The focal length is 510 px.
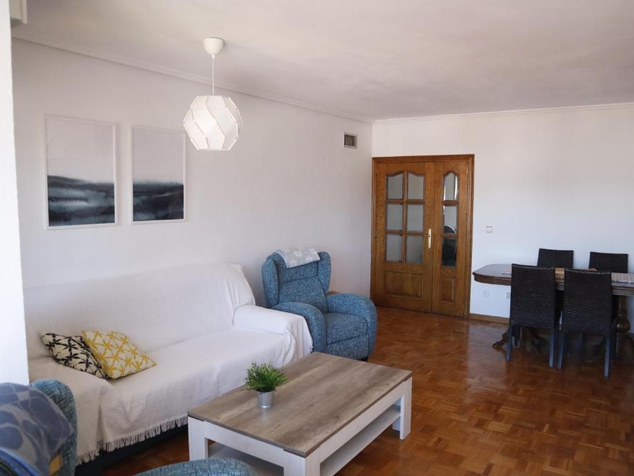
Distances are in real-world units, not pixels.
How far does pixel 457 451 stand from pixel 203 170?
2774 millimetres

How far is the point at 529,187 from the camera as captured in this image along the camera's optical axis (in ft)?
18.3

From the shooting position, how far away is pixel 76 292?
3.19 metres

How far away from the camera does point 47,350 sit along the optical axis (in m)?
2.82

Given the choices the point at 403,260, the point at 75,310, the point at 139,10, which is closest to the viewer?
the point at 139,10

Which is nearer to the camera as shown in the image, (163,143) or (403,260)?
(163,143)

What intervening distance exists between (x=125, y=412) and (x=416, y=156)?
14.9ft

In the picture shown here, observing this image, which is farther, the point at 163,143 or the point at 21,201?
the point at 163,143

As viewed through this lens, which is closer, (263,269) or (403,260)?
(263,269)

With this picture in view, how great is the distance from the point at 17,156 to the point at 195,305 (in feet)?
4.88

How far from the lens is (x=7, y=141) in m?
1.83

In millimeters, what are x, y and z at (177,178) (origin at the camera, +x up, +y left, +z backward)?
(454, 1067, -3985)

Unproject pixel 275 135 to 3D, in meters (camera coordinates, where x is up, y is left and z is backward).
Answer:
(0.97, 0.39, -4.90)

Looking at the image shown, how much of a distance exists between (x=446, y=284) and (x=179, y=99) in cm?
375

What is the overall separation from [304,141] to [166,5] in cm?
281

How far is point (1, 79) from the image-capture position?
181 cm

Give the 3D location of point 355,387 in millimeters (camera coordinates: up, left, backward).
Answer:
(-828, -212, -2845)

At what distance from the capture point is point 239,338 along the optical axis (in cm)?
368

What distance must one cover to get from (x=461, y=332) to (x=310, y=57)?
11.0 ft

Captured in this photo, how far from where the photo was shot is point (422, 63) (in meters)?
3.53

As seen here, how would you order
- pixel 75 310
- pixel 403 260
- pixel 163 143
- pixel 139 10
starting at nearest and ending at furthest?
pixel 139 10, pixel 75 310, pixel 163 143, pixel 403 260

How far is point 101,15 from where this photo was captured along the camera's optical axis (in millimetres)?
2708

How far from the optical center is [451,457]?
9.37 feet
